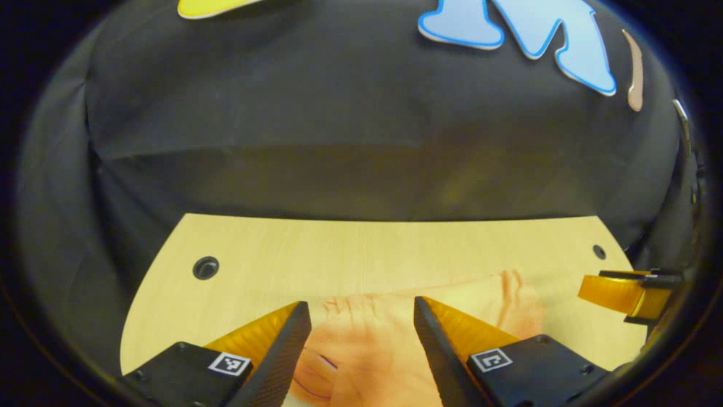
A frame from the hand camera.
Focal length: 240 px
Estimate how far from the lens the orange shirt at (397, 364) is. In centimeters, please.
24.9 cm
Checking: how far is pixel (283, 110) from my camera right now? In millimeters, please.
339 mm
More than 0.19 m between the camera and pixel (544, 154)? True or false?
True
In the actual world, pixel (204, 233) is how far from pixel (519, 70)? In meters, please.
0.738 m
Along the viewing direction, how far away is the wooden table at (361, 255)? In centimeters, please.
43.3 cm
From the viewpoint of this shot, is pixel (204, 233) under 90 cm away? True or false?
True
